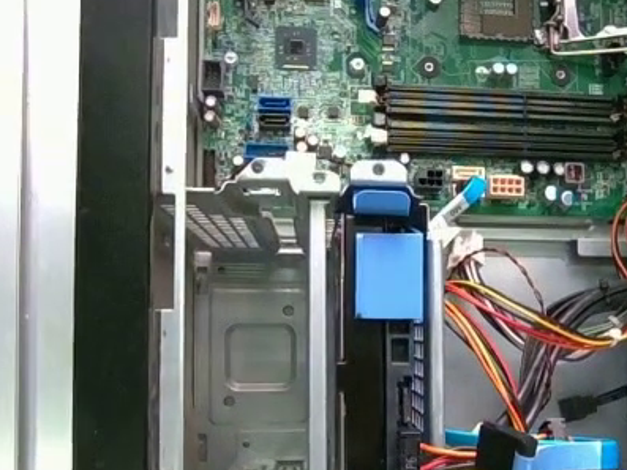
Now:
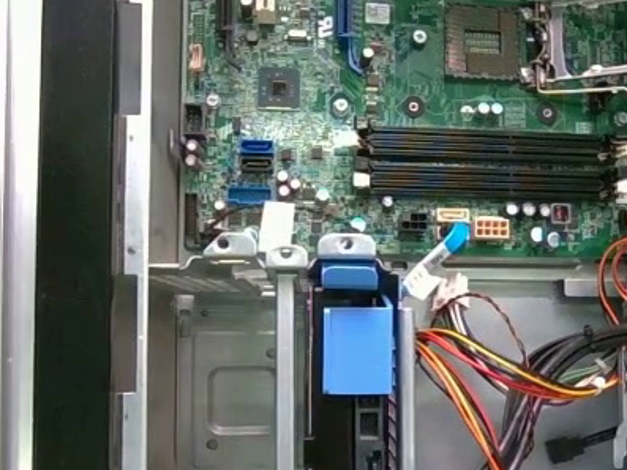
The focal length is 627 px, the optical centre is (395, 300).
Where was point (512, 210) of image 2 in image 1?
[527, 168]
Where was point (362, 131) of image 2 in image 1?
[379, 88]
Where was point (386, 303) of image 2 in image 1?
[416, 232]
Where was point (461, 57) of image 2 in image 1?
[476, 18]
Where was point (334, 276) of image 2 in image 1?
[366, 201]
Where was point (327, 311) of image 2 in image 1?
[359, 236]
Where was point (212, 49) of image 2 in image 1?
[230, 8]
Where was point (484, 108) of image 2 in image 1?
[498, 68]
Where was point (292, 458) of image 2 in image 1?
[324, 384]
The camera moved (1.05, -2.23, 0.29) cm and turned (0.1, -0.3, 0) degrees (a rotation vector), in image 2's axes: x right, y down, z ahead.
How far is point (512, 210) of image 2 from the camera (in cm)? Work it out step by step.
Match in image 1: (527, 168)
Lens distortion: small
Without the rotation = (527, 168) rotated by (-0.1, 0.3, 0) degrees = (530, 169)
Parallax in y = 169 - 210 = -41 px
Pixels from centre = 169 - 300 = -131 px
Depth = (focal length · move down - pixels from centre · move ahead) / parallax = (627 · (-2.23) - (-131) · 0.29) / (-41) = (-1398.21 - (-37.99)) / (-41) = -1360.22 / (-41) = 33.2 cm
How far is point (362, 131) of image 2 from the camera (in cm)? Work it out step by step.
Match in image 1: (379, 88)
Lens distortion: small
Without the rotation = (379, 88) rotated by (-0.1, 0.3, 0) degrees = (382, 89)
Parallax in y = 89 - 131 = -42 px
Pixels from centre = 89 - 300 = -211 px
Depth = (focal length · move down - pixels from centre · move ahead) / parallax = (627 · (-2.23) - (-211) · 0.29) / (-42) = (-1398.21 - (-61.19)) / (-42) = -1337.02 / (-42) = 31.8 cm
